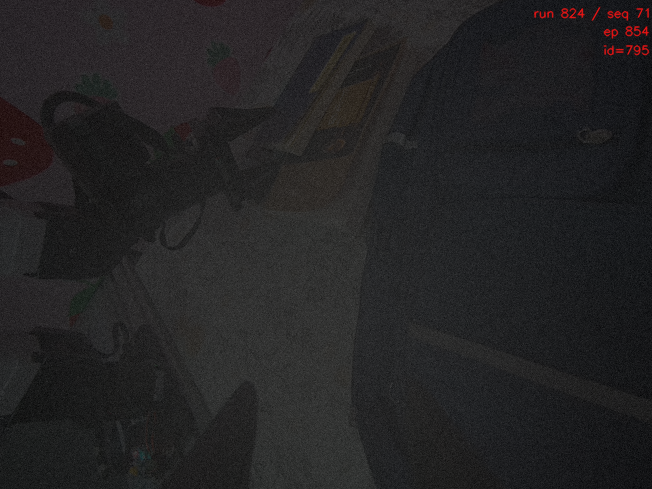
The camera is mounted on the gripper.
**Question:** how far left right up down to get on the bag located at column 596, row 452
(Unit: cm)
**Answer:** Move 12.7 cm right and 6.2 cm down to align with the bag located at column 596, row 452.

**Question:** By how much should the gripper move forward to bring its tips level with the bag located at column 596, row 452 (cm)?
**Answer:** I'd say 1.7 cm.

